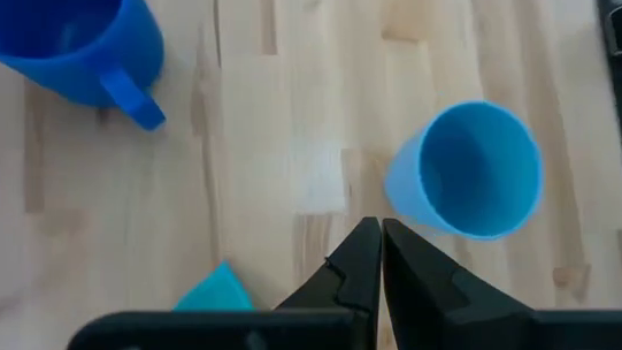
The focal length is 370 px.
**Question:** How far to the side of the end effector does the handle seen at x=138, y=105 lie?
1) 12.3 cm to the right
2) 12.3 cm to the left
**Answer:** 2)

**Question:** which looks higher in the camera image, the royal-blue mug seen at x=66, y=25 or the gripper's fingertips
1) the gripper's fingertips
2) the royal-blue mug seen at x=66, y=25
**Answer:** 2)

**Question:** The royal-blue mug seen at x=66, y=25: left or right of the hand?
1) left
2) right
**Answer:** 1)

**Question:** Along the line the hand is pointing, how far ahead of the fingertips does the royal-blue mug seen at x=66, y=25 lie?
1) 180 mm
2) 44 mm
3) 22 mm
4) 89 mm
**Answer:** 1)

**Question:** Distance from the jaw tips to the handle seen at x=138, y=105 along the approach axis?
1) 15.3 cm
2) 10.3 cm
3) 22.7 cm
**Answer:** 2)

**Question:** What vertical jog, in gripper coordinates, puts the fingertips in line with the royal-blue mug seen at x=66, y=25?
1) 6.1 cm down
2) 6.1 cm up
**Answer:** 2)

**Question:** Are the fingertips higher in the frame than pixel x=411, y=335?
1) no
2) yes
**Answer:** 2)

